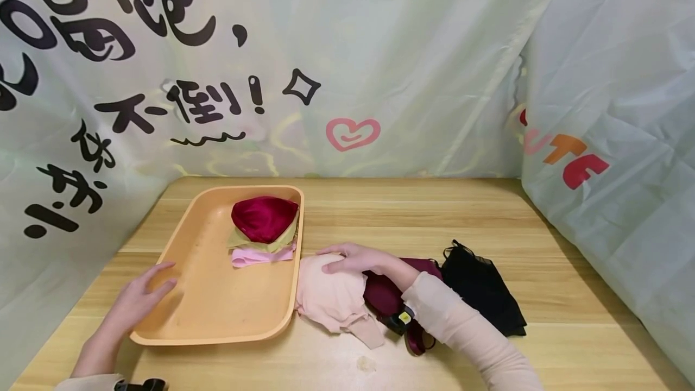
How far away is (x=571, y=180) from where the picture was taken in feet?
1.703

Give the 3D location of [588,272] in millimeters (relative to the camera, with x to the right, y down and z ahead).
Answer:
(486, 169, 503)

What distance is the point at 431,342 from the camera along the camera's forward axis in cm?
40.8

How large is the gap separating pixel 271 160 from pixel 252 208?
0.187 metres

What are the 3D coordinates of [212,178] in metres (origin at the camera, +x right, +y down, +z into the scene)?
(-0.383, -0.055, 0.744)

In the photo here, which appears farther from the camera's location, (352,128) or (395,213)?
(395,213)

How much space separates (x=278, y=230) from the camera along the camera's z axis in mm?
506

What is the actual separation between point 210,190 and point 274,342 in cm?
38.4

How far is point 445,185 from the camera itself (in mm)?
707

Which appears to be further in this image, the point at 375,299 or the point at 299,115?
the point at 299,115

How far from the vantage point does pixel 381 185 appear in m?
0.707

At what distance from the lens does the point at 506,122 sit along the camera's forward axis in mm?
565

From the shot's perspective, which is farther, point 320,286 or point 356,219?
point 356,219

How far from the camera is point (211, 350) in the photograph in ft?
1.335

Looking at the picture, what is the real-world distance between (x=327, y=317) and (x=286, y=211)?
9.66 inches

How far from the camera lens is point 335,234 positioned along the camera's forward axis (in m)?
0.578

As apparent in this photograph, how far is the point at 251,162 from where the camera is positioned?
67.0 centimetres

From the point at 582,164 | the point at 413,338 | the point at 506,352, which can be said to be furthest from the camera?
the point at 582,164

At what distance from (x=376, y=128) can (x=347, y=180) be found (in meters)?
0.209

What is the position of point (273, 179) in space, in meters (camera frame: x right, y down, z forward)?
(-0.199, -0.050, 0.725)

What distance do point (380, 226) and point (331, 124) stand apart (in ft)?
0.903

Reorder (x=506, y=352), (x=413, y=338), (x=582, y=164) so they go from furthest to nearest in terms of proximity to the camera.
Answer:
(x=582, y=164) → (x=413, y=338) → (x=506, y=352)

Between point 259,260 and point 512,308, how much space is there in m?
0.468
